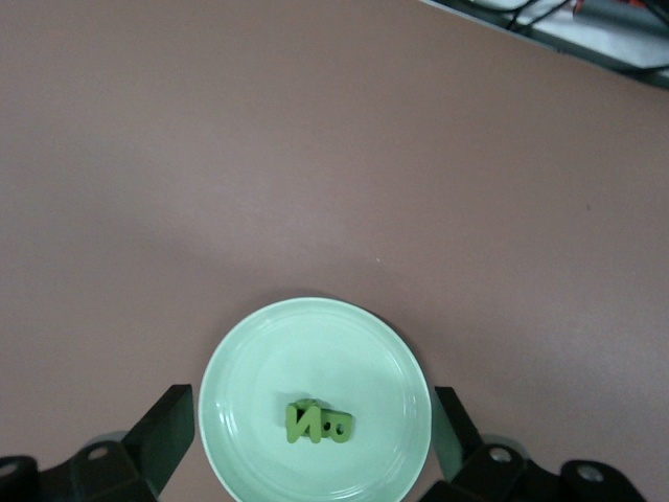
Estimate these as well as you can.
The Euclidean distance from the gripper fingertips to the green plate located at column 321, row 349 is twenty centimetres.
